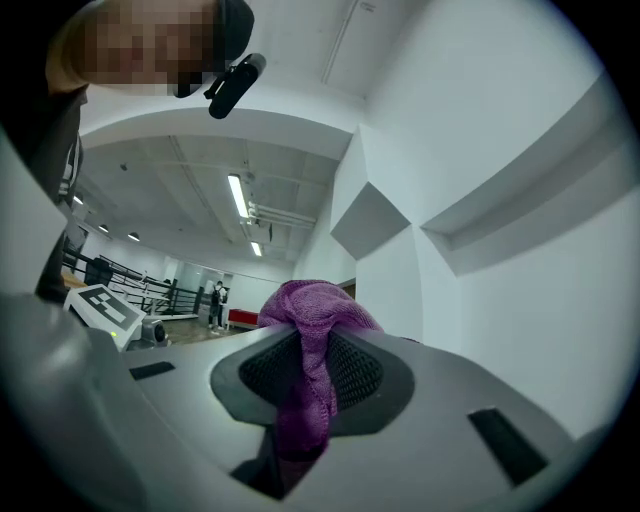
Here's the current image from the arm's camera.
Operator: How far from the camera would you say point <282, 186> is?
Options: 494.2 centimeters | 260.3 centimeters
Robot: 260.3 centimeters
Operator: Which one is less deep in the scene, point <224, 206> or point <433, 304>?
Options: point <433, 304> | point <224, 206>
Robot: point <433, 304>
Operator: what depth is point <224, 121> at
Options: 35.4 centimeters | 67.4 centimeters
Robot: 67.4 centimeters
